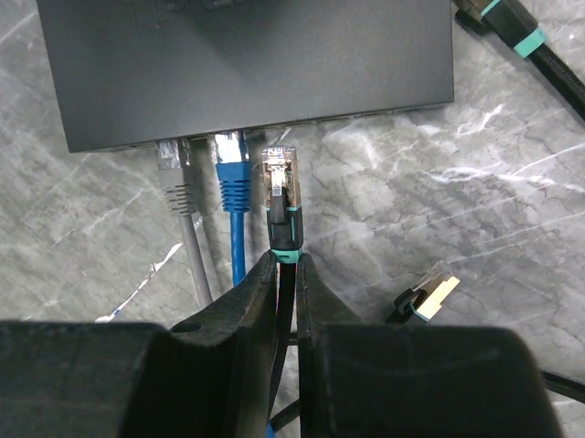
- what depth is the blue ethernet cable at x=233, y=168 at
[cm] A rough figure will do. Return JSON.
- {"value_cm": 15}
